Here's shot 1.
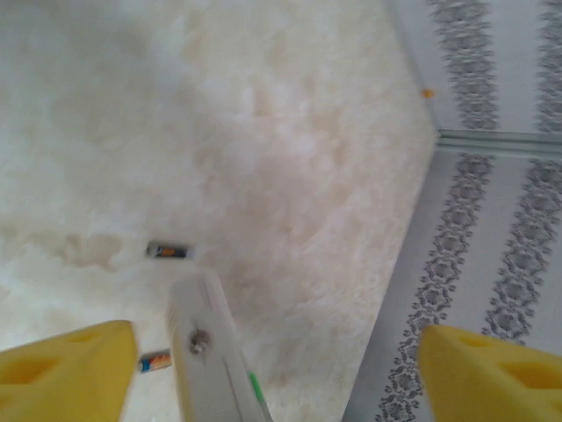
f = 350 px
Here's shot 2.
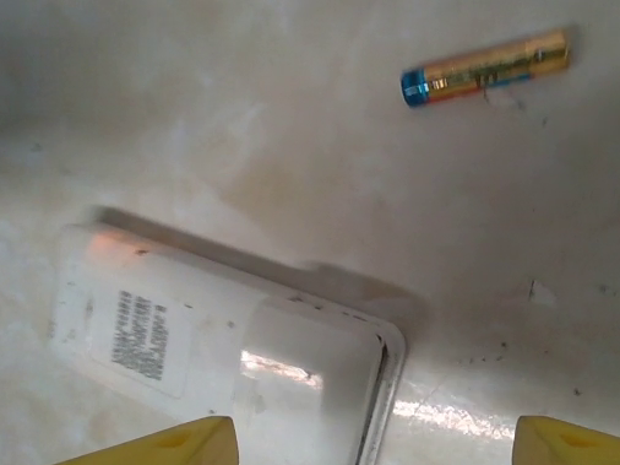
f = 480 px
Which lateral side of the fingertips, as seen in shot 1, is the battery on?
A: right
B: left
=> B
